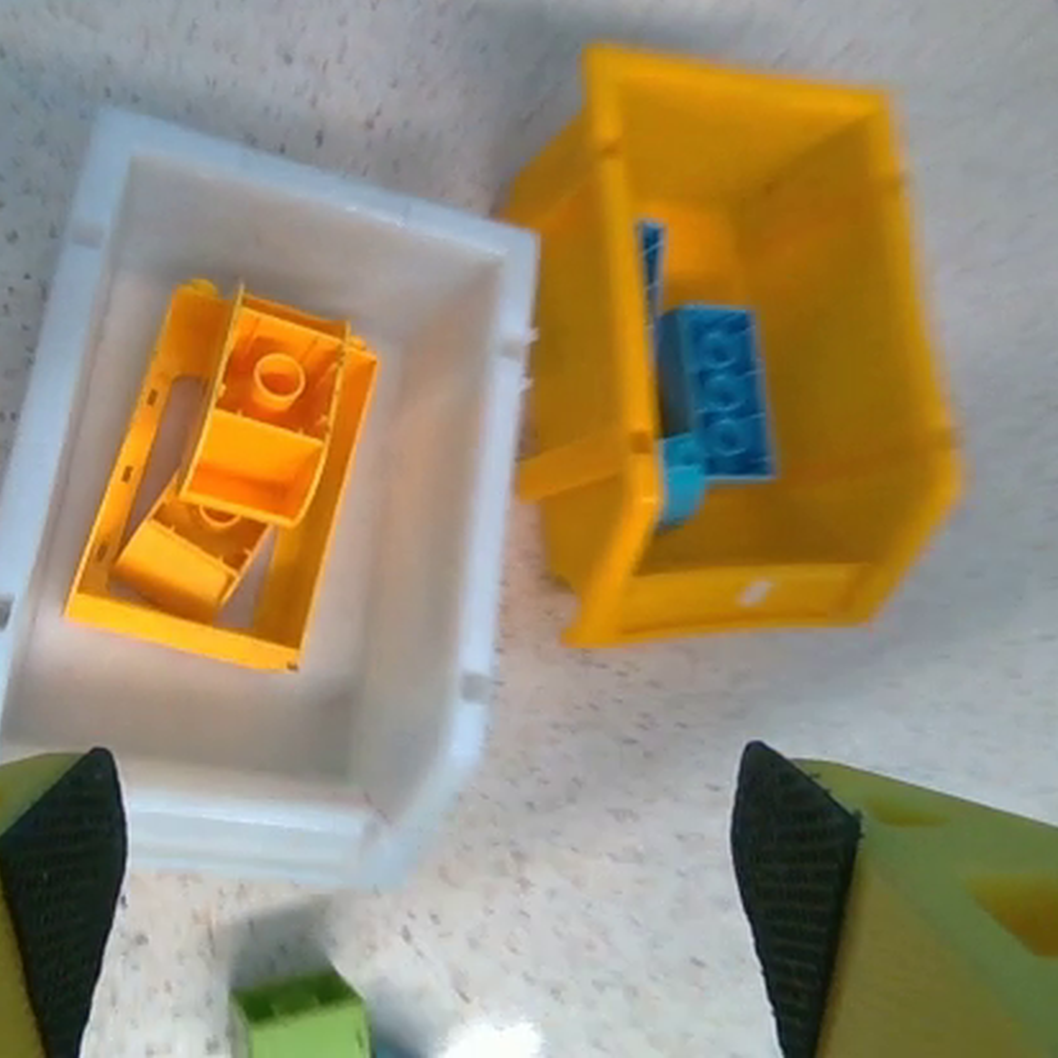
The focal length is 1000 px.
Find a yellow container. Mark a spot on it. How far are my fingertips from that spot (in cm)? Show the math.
Where the fingertips would meet: at (431, 808), depth ≈ 9.3 cm
Yellow container: at (739, 572), depth ≈ 31.6 cm
Ahead = object depth - fingertip depth = 31.6 - 9.3 = 22.3 cm
Right of the fingertips ≈ 10.1 cm
Down from the fingertips ≈ 0.7 cm
Distance = √(ahead² + right² + down²) = √(22.3² + 10.1² + 0.7²) = 24.5 cm
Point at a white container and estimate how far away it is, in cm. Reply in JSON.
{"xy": [429, 675], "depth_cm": 25.8}
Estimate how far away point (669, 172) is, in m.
0.363
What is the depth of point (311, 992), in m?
0.276
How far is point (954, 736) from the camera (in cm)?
38.9
